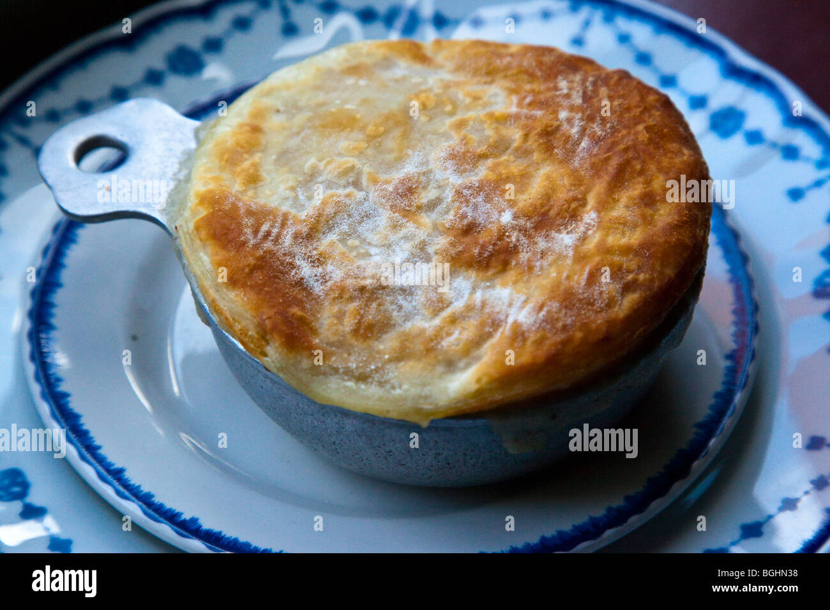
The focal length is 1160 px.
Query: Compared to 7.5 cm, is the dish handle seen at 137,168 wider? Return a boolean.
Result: False
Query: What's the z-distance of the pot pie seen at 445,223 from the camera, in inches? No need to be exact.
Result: About 10 in
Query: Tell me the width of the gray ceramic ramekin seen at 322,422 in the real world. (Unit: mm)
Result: About 137 mm
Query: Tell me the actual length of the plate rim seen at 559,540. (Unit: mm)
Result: About 172 mm
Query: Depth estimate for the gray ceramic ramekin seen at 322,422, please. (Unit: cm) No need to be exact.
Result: About 26 cm
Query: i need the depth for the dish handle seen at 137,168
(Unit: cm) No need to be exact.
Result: About 29 cm
